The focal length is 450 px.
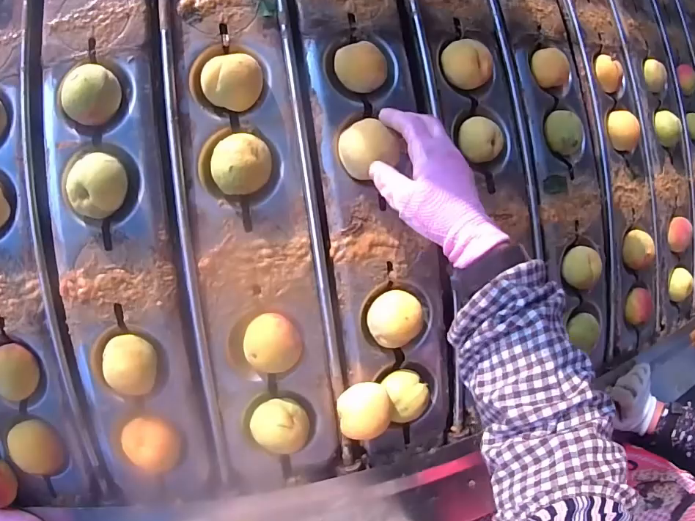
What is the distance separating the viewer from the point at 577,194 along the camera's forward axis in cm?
54.9

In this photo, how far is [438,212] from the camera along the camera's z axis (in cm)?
37.7

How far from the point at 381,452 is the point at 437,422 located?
7.5 cm

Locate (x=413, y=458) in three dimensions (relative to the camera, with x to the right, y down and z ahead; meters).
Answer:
(0.081, 0.232, 0.489)

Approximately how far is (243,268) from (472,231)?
0.223 metres

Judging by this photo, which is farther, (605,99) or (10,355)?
(605,99)

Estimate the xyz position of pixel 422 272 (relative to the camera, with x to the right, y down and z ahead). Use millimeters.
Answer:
(81, 13, 487)

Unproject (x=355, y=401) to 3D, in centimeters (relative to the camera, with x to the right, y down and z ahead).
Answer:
(1.0, 14.3, 44.3)

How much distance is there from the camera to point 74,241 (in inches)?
15.11

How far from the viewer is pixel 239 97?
16.49 inches

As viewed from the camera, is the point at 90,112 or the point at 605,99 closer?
the point at 90,112

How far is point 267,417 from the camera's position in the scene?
17.29 inches

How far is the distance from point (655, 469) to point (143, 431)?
0.660 metres

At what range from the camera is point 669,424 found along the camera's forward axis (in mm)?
541

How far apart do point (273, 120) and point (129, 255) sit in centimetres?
19.9

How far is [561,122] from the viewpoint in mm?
523

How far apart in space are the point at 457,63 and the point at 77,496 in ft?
2.177

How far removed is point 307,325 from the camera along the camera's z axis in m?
0.463

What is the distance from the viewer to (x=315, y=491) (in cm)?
52.1

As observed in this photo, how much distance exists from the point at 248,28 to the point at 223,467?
1.572 feet
